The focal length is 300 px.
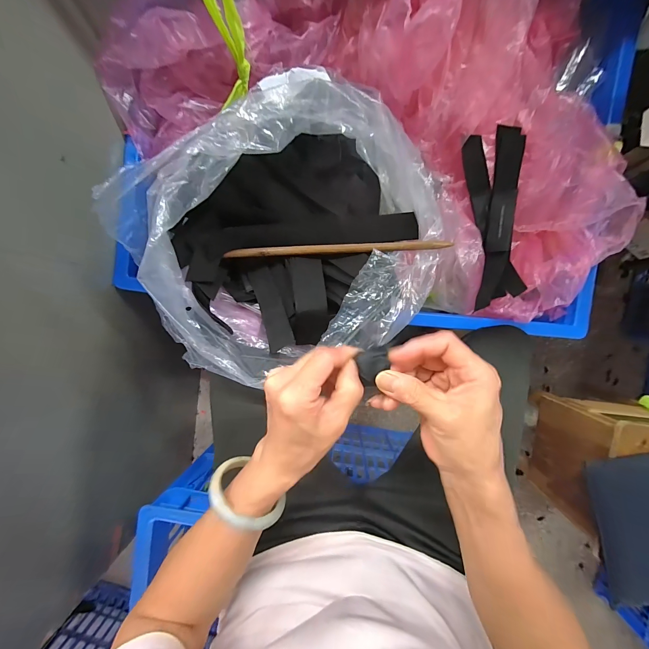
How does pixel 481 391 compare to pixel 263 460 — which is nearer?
pixel 481 391

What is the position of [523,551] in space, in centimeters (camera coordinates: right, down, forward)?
(15.5, 17.7, 23.2)

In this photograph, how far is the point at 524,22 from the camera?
1.427 feet

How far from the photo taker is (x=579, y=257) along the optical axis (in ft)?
1.59

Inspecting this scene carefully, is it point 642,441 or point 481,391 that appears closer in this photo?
point 481,391

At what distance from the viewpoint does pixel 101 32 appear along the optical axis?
43.3 cm

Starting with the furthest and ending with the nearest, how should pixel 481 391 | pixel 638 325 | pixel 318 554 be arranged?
1. pixel 638 325
2. pixel 318 554
3. pixel 481 391

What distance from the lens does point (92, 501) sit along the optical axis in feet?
1.72

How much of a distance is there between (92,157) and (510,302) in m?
0.71

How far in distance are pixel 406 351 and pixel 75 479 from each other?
1.902ft

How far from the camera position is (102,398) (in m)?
0.53

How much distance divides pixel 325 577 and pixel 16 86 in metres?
0.66

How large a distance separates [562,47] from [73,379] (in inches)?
37.86

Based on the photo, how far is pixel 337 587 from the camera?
1.015ft

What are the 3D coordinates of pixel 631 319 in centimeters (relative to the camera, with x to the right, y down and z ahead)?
(94.1, -1.7, 91.3)

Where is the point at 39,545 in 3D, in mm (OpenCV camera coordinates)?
(-415, 321, 433)

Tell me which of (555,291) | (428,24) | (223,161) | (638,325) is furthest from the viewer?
(638,325)

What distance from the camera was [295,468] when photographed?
231 millimetres

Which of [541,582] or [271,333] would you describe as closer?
[541,582]

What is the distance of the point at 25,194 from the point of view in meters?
0.38

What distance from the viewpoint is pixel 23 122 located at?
1.207 ft

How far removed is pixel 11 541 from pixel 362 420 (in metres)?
0.78

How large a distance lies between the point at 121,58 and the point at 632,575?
113.7cm
